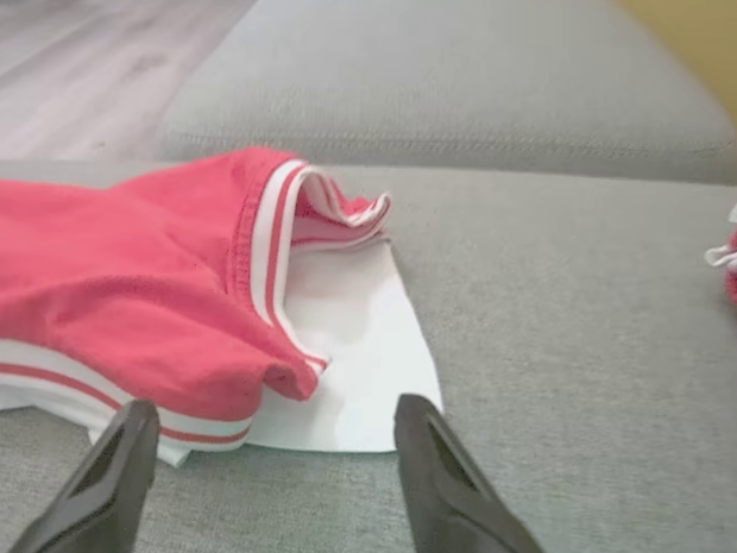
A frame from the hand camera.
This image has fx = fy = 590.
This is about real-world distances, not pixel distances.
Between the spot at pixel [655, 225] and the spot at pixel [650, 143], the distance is 9.5in.
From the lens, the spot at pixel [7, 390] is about 7.3in away.
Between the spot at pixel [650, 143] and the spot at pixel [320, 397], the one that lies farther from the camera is the spot at pixel [650, 143].
